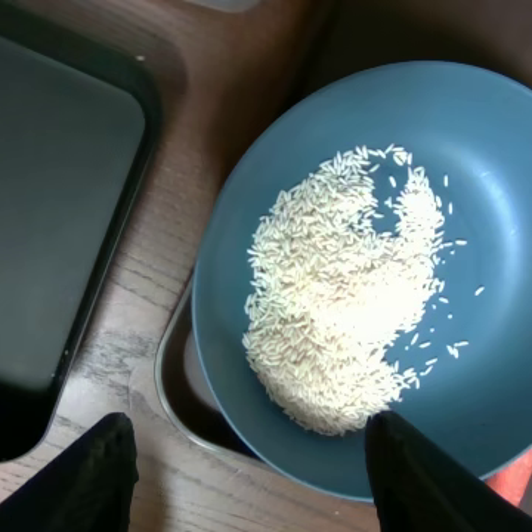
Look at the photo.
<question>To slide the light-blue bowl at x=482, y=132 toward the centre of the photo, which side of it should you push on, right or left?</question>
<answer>right</answer>
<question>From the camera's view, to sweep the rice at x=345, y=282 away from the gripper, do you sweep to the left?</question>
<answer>no</answer>
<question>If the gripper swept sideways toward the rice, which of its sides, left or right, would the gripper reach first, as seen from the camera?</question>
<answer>left</answer>
